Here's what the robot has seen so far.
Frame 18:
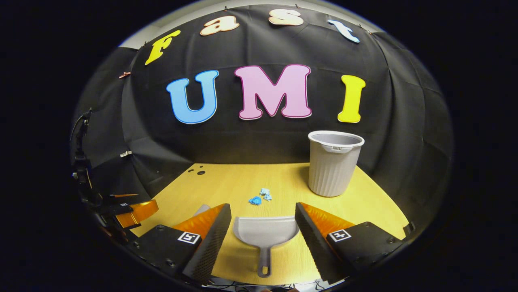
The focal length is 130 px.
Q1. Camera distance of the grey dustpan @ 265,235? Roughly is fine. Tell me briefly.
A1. Estimated at 31 cm.

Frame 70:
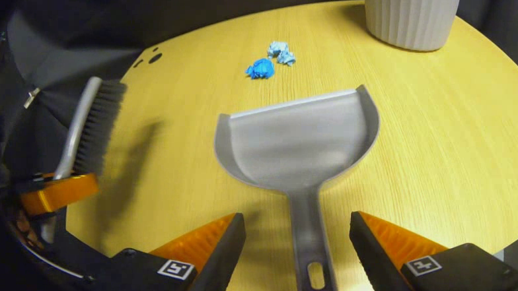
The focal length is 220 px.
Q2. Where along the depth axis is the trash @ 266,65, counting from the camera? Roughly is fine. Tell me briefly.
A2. Estimated at 33 cm.

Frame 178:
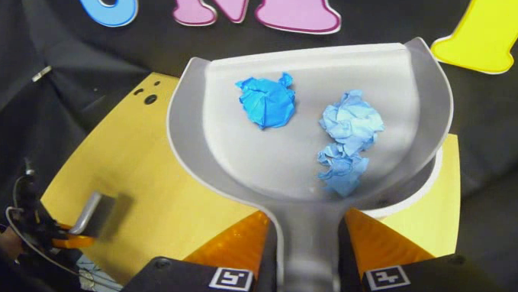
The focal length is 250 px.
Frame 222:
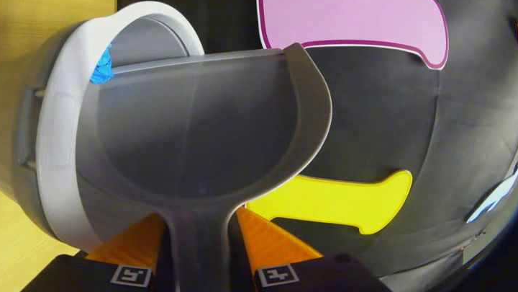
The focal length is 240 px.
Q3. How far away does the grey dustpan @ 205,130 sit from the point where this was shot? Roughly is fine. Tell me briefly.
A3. About 16 cm.

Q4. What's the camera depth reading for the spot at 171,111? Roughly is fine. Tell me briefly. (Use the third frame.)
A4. 17 cm, roughly.

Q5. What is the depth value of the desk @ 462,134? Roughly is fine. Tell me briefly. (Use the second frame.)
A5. Close to 18 cm.

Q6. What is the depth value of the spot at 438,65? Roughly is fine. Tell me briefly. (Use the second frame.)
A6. It's 24 cm away.

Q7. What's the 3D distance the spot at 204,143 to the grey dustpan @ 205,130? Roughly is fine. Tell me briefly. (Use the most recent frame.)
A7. I get 1 cm.

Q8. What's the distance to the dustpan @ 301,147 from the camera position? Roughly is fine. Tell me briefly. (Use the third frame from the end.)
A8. It's about 25 cm away.

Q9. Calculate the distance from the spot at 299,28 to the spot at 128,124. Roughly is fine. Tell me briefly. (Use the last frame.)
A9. Approximately 27 cm.

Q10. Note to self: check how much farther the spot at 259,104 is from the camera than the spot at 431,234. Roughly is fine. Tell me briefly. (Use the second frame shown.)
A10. The spot at 259,104 is 17 cm farther back.

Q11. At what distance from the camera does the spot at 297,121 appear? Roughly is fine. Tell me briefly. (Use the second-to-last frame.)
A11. Approximately 18 cm.

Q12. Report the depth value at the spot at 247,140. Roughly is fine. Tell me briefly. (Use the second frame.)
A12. It's about 28 cm away.

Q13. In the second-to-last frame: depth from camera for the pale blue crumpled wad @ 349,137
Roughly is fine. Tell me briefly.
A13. Around 16 cm.

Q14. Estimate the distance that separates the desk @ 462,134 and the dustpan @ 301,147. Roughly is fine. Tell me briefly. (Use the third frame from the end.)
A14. They're about 23 cm apart.

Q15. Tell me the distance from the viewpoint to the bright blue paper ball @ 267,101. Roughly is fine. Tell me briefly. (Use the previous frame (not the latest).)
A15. I'd say 18 cm.

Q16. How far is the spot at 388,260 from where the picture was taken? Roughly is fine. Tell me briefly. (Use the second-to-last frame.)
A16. The camera is 8 cm from the spot at 388,260.

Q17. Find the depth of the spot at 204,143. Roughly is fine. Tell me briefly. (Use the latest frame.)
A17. I'd say 16 cm.

